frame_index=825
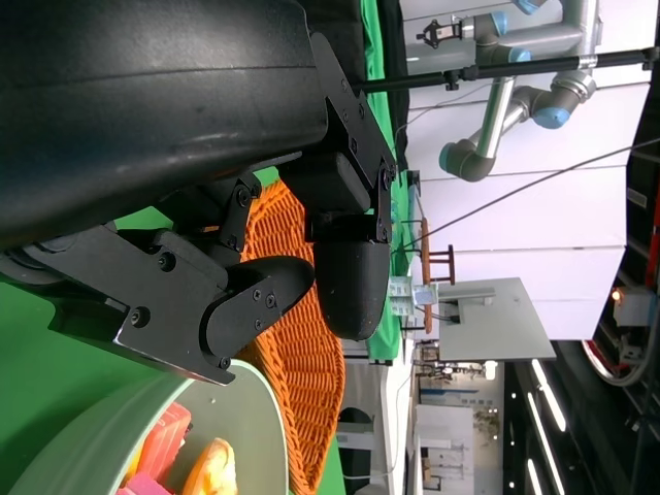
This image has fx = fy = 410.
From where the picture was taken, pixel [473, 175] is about 1.4 meters away.
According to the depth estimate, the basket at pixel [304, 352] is 0.5 meters from the camera.
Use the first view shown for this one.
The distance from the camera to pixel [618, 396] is 4.5 meters.
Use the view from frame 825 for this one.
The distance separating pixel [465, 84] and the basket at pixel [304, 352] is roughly 1.6 meters.
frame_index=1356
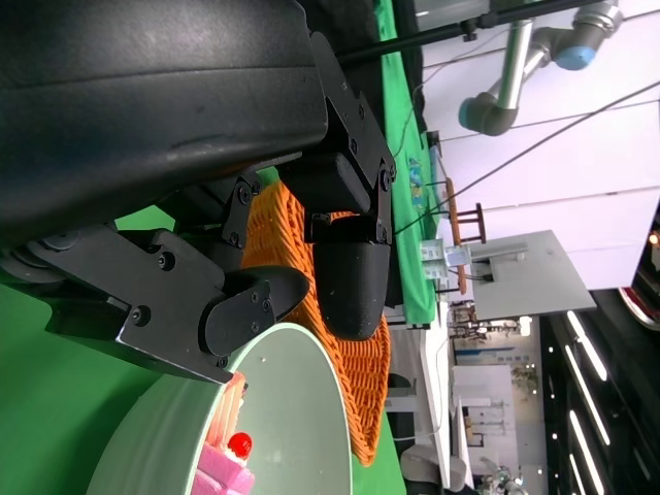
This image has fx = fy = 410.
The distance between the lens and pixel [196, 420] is 0.2 meters.
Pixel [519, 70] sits 1.3 meters from the camera.
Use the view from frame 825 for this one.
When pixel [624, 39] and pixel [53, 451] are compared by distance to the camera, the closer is pixel [53, 451].
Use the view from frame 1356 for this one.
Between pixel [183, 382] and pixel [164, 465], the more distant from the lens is pixel [183, 382].
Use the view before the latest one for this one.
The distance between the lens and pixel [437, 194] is 2.0 meters.
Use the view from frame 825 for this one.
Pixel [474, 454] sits 5.5 meters from the camera.
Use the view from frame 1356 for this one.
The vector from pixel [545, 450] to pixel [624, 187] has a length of 4.9 meters.
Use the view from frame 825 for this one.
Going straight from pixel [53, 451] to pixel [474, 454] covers 6.3 meters.
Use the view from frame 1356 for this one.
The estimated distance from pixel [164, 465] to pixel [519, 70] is 1.4 meters.
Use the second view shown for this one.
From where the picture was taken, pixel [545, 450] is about 5.4 meters away.
